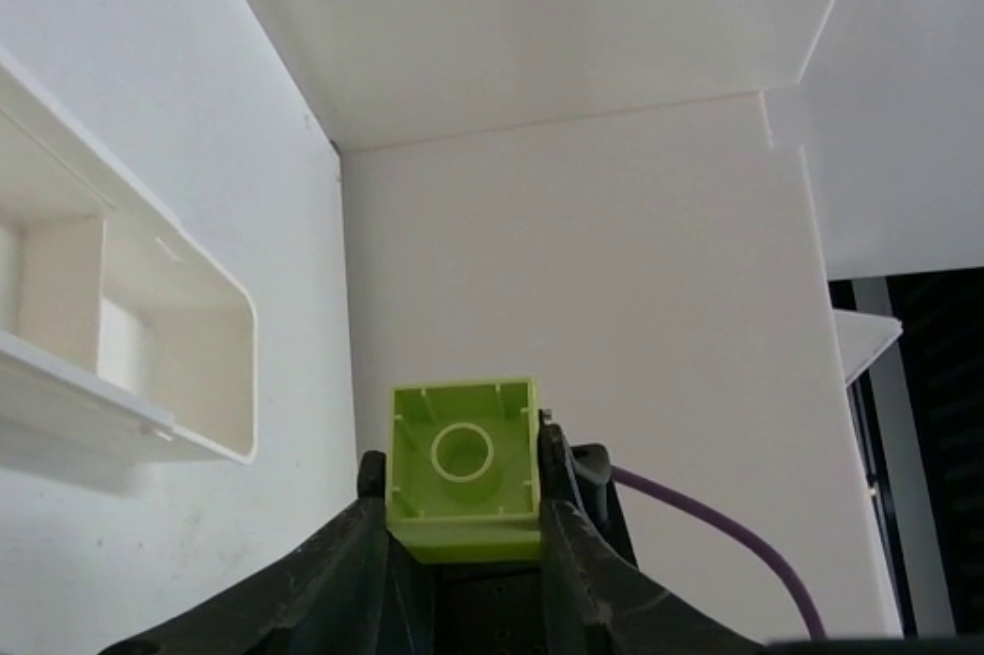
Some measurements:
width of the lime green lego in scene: 1.2 inches
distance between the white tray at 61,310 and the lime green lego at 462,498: 9.1 inches
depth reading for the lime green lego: 6.2 inches
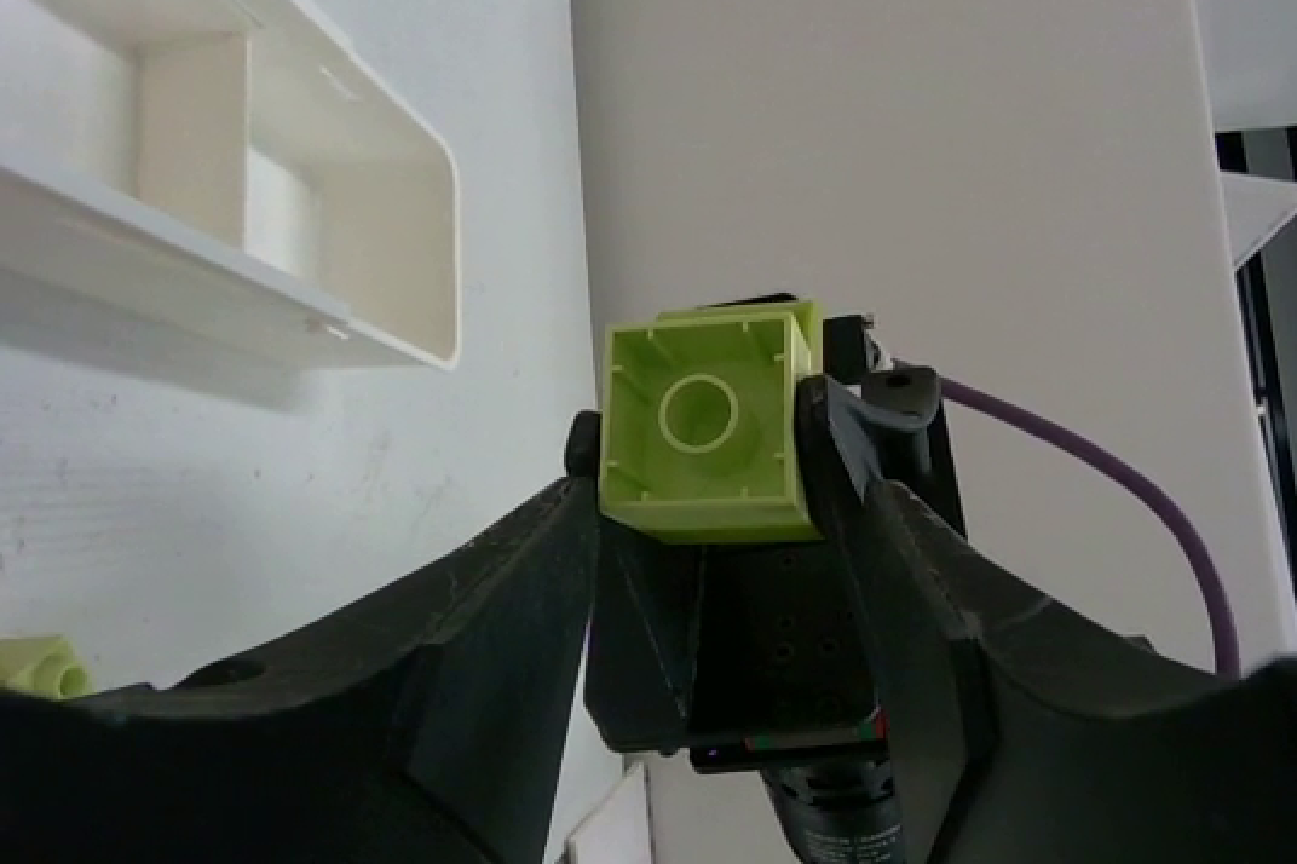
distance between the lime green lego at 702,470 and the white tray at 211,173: 8.6 inches
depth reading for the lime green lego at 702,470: 6.1 inches
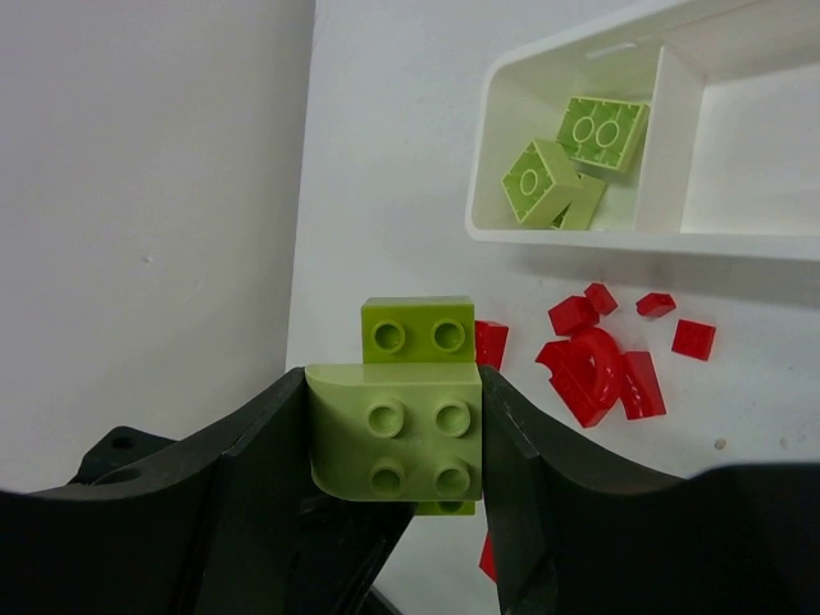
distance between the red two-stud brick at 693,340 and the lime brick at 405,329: 6.4 inches
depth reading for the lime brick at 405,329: 5.4 inches
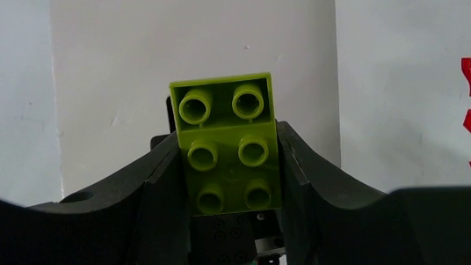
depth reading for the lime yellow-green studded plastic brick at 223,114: 4.6 inches
